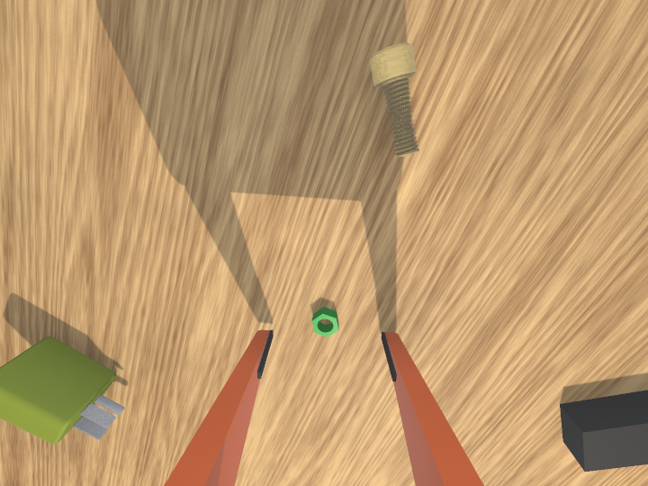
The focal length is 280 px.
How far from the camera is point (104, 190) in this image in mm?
139

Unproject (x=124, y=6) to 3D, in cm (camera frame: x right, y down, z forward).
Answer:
(-7.8, -9.3, 11.2)

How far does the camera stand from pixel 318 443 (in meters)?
0.19

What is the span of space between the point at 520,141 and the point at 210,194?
0.14 m

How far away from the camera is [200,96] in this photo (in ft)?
0.40

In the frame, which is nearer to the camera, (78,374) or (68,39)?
(68,39)

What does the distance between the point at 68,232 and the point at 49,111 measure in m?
0.06

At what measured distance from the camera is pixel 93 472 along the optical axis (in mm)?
218

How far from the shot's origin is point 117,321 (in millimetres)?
166

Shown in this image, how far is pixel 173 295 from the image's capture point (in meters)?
0.16

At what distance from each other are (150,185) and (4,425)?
22.8 cm

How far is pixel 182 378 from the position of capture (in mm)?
177

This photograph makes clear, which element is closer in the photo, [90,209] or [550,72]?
[550,72]

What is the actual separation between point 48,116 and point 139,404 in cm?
17.5

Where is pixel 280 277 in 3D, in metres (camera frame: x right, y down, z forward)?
(-0.023, 0.018, 0.148)

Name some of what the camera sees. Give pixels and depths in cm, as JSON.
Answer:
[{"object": "nut", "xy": [323, 327], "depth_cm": 15.3}, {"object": "bolt", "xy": [394, 79], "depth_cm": 10.3}, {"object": "charger", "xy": [56, 392], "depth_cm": 15.2}]

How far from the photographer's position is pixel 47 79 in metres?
0.12
